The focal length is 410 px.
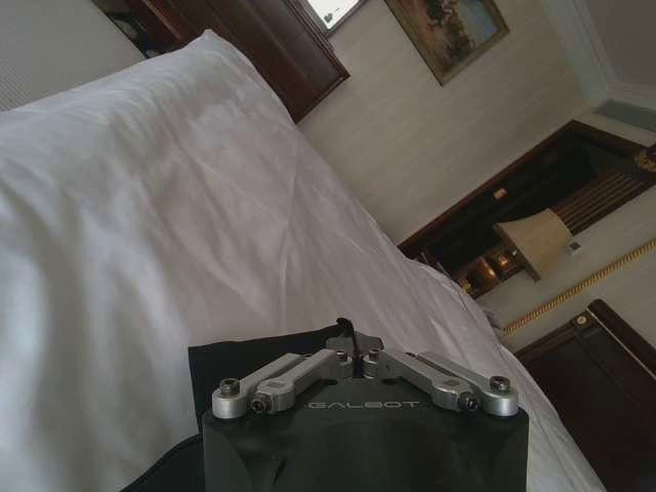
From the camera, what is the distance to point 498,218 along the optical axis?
11.896ft

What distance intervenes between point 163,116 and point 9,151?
0.292 metres

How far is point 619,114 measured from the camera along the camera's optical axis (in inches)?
119.49

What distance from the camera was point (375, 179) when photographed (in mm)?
3536

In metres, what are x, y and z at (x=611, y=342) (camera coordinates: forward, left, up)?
(1.953, -1.369, -0.442)

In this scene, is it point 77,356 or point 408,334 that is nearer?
point 77,356

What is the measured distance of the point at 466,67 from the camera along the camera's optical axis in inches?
122.89

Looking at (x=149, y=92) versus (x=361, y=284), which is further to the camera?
(x=361, y=284)

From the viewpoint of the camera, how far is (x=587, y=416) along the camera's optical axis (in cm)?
181.9

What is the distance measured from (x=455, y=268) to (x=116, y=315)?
11.725 feet

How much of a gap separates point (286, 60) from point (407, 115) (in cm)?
114.9

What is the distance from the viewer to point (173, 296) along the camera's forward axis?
0.349m

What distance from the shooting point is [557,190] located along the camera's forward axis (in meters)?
3.477

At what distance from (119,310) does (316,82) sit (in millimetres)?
2634

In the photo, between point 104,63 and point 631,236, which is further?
point 631,236

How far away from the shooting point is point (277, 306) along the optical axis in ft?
1.515

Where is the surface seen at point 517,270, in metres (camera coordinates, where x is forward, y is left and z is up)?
(2.679, -1.243, -0.120)
